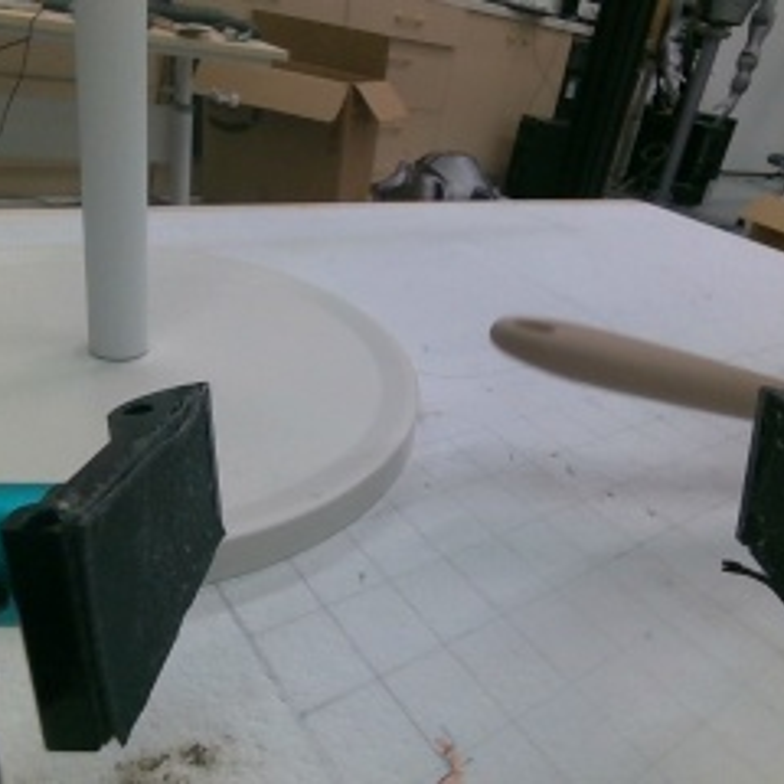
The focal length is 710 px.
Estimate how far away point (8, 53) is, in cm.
199.2
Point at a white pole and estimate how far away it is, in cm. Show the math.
Pixel: (115, 266)
Endpoints: (83, 181), (145, 181)
Apparent span = 145 - 83 = 62 px
True span ~ 1.8 cm
Distance from the camera = focal length * true span / apparent span = 710 * 1.8 / 62 = 20.6 cm
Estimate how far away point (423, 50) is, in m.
2.89
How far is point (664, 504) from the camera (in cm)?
24.0
